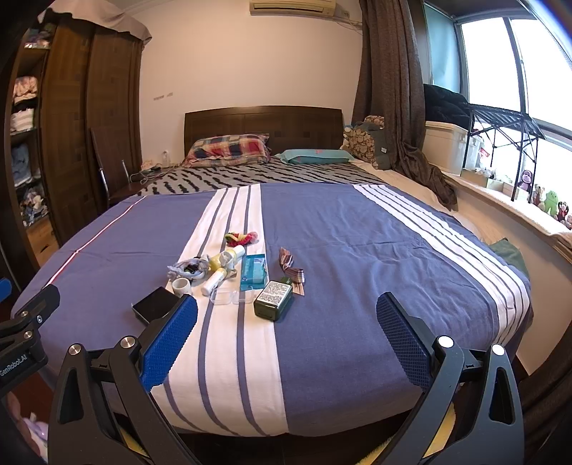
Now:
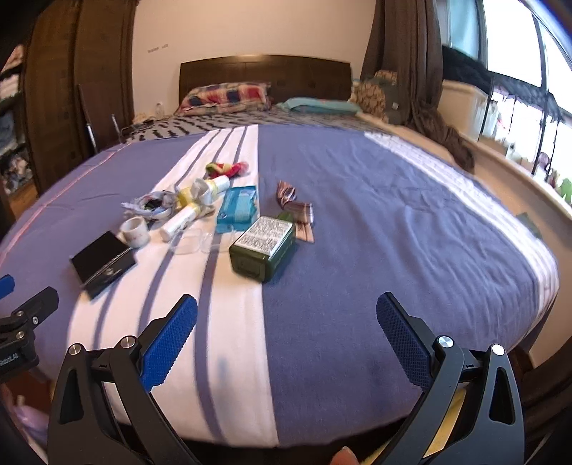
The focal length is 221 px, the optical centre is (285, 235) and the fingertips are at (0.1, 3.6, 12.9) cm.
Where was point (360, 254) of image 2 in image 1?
[334, 302]
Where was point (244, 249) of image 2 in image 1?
[262, 302]
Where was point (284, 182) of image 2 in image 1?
[284, 250]
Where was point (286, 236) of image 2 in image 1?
[286, 294]
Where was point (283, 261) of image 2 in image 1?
[285, 309]
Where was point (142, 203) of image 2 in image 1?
[183, 267]
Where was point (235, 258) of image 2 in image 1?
[256, 307]
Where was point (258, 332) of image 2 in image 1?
[273, 349]
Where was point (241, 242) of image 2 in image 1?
[260, 298]
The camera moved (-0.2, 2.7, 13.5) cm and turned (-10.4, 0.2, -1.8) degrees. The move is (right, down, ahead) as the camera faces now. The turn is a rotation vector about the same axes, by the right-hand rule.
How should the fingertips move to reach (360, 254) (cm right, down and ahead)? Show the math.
Same point in image 1: (334, 302)
Lens distortion: small
Corrected for the turn = (334, 302) rotated by (10.4, -0.2, 1.8) degrees = (330, 261)
Parallax in x = 330 − 360 = -30 px
Pixels from centre = 330 − 285 = 45 px
Depth = (focal length × move right − pixels from centre × move ahead) ÷ parallax = (221 × (-0.2) − 45 × 13.5) ÷ (-30) = (-44.2 − 607.5) ÷ (-30) = -651.7 ÷ (-30) = 21.7 cm
Right of the camera ≈ 7.7 cm
Down from the camera ≈ 2.0 cm
Offset = (right, down, depth) − fingertips = (7.7, 2.0, 21.7) − (0.1, 3.6, 12.9) = (7.6, -1.6, 8.8) cm
Is that point where the fingertips would close? no
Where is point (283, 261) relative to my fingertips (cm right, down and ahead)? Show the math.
Same point in image 1: (285, 309)
Lens distortion: small
Corrected for the turn = (285, 309) rotated by (10.4, -0.2, 1.8) degrees = (283, 266)
Parallax in y = 266 − 261 = 5 px, too small to triangulate
Estimated depth ≈ 20.3 cm
Right of the camera = (x − centre x) × depth ÷ focal length = (283 − 285) × 20.3 ÷ 221 = -0.2 cm
Down from the camera = (y − centre y) × depth ÷ focal length = (261 − 235) × 20.3 ÷ 221 = 2.4 cm
Offset = (right, down, depth) − fingertips = (-0.2, 2.4, 20.3) − (0.1, 3.6, 12.9) = (-0.3, -1.2, 7.4) cm
Is that point where the fingertips would close? no
